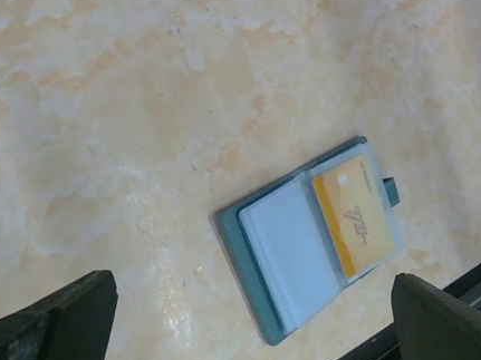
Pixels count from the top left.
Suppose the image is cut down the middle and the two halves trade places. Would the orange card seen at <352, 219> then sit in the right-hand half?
no

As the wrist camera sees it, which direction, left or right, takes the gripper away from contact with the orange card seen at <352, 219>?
left

